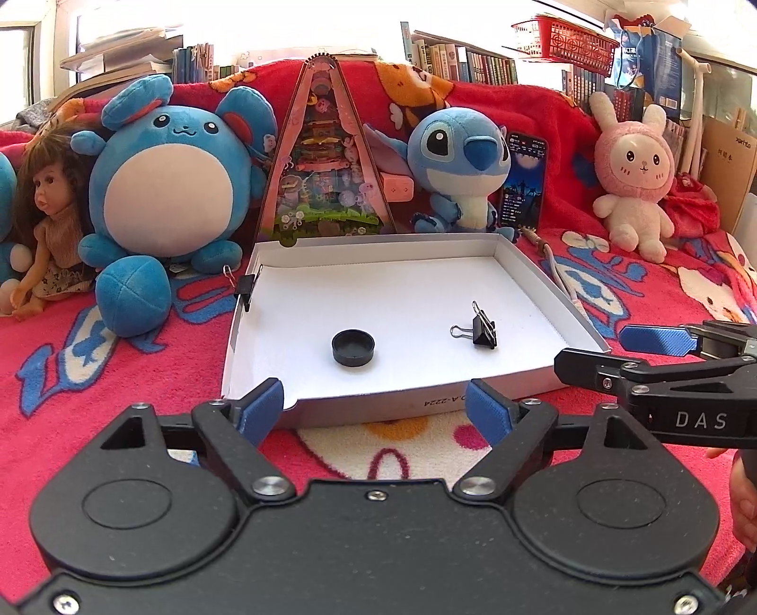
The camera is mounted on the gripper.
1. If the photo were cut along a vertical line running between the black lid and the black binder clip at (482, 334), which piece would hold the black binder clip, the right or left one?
right
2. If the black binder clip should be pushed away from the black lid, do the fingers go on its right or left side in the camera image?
left
